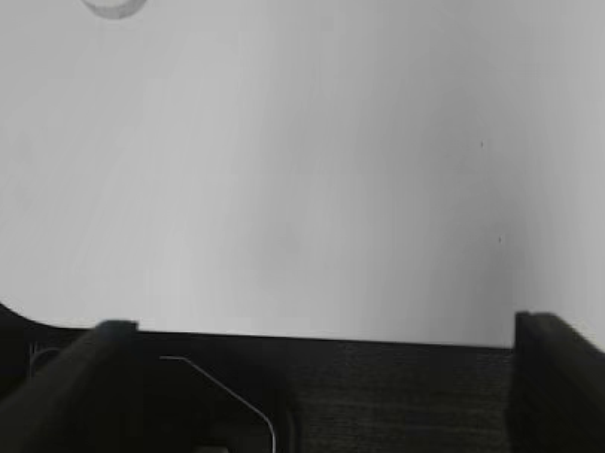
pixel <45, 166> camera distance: 321 millimetres.
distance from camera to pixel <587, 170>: 314 millimetres.
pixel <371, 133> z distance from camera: 317 millimetres.
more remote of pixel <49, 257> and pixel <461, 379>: Pixel <461, 379>.
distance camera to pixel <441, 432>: 1057 millimetres.
